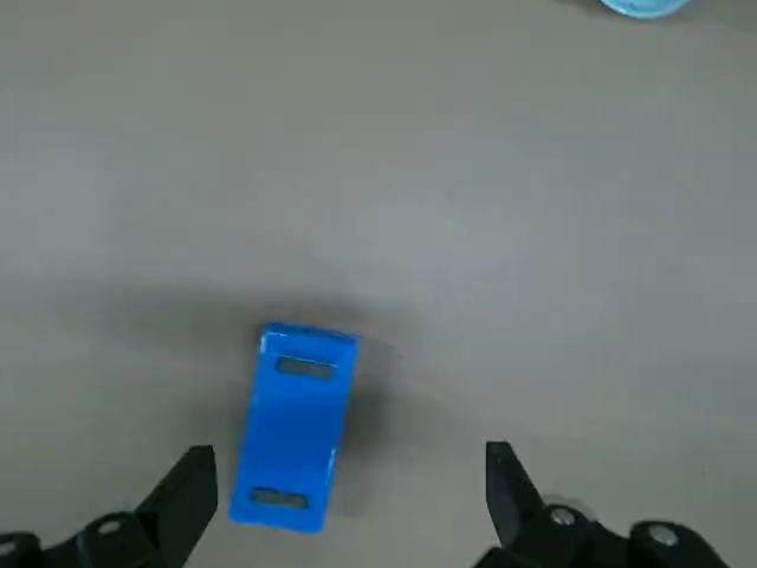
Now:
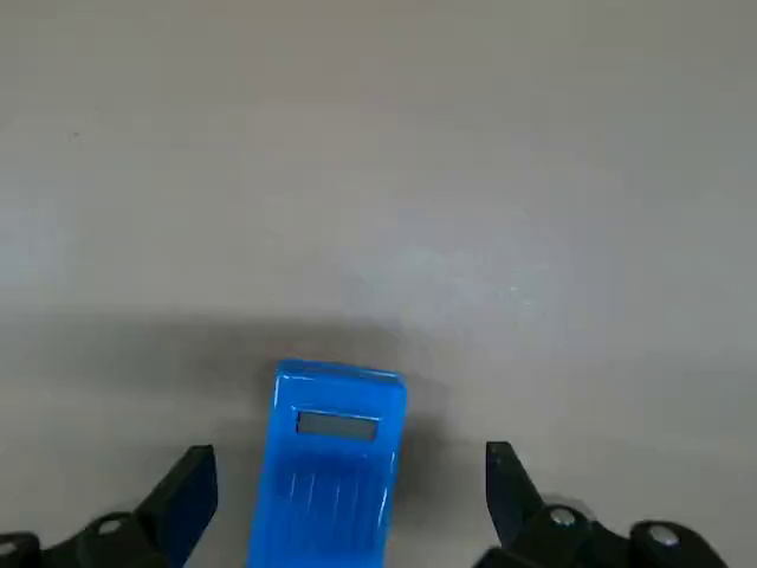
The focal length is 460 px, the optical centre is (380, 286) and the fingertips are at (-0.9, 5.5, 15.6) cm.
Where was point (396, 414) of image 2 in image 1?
[348, 363]
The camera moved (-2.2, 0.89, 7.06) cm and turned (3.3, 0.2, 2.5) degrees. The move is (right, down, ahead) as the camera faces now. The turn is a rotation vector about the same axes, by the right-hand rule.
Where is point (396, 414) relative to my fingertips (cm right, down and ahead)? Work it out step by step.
Match in image 1: (348, 363)
Lens distortion: small
With the camera's turn undone = (348, 363) rotated by (-3.3, -0.2, -2.5) degrees = (350, 392)
Shift in x = 350 - 396 = -46 px
Pixels from centre = 350 - 380 = -30 px
Depth = (focal length · move right - pixels from centre · move ahead) / shift = (460 · (-2.2) - (-30) · 7.06) / (-46) = (-1012 - (-211.8)) / (-46) = -800.2 / (-46) = 17.4 cm
Right of the camera = (x - centre x) · depth / focal length = (396 - 380) · 17.4 / 460 = 0.6 cm
Down from the camera = (y - centre y) · depth / focal length = (414 - 286) · 17.4 / 460 = 4.8 cm
From the fingertips = (right, down, depth) - fingertips = (0.6, 4.8, 17.4) - (-0.9, 5.5, 15.6) = (1.5, -0.7, 1.8) cm
Would the fingertips close on that exact spot? no
